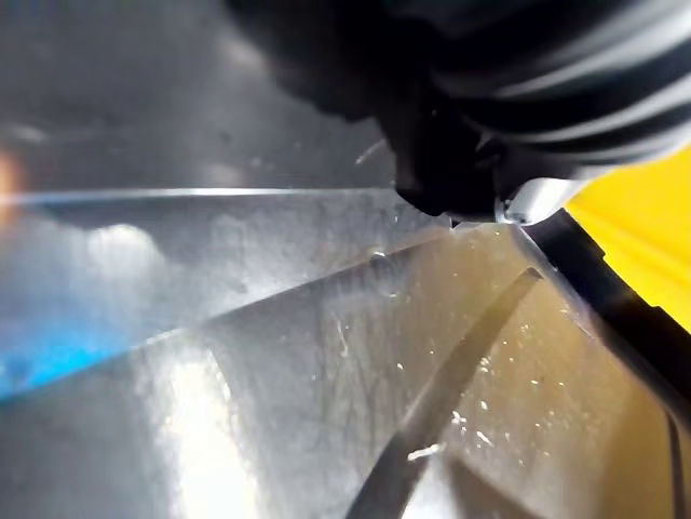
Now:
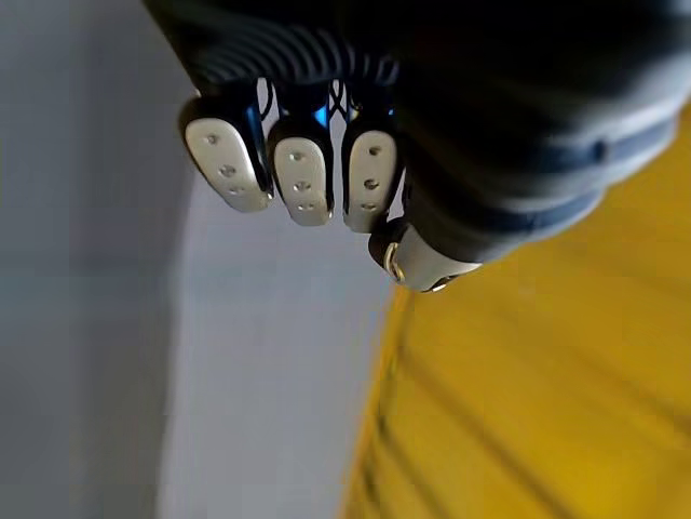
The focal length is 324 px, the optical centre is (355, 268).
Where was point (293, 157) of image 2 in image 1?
moved
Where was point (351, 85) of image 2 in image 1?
on the gripper
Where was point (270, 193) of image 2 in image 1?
on the gripper
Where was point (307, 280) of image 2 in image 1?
hidden
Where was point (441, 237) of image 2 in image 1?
on the gripper
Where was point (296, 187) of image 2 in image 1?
moved
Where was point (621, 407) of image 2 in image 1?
out of view
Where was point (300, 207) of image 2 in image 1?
moved
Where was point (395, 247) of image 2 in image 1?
on the gripper
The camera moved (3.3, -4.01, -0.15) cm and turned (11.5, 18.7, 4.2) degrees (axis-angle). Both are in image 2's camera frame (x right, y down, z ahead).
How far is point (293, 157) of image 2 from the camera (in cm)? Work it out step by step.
Match in image 1: it moved, so can't triangulate
Estimated depth ~ 8.4 cm
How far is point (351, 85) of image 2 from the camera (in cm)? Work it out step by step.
Match in image 1: it moves with the camera, so can't triangulate
Estimated depth ~ 6.0 cm
